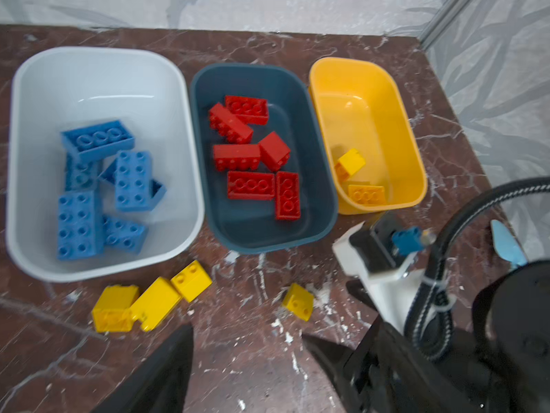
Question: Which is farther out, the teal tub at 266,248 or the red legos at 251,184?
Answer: the red legos

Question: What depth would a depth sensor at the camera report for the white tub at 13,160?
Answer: 22.3 centimetres

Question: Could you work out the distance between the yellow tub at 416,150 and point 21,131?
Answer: 49.2 centimetres

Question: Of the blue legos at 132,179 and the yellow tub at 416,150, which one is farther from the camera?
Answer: the yellow tub

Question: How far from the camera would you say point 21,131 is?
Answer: 23.4 centimetres

